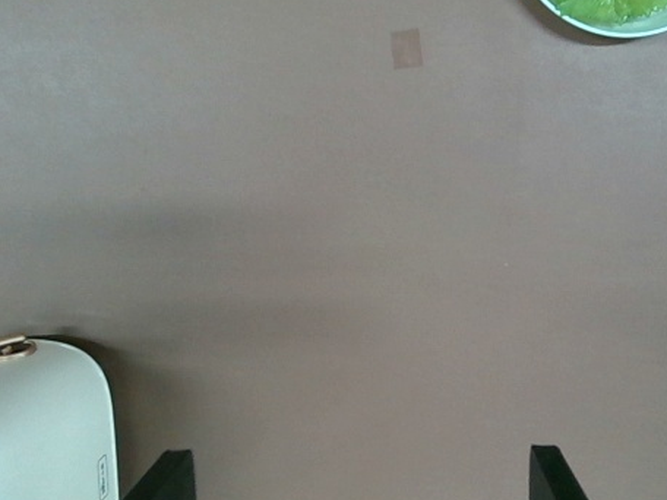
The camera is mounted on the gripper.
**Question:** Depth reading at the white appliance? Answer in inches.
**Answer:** Roughly 16 inches

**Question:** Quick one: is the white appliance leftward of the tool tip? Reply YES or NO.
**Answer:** YES

